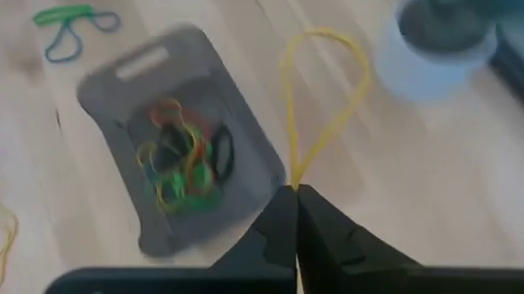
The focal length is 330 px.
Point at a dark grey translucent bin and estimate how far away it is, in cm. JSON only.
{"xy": [187, 75], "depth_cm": 37.6}
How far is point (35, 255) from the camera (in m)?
0.349
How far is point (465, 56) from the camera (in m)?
0.297
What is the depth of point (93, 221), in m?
0.355
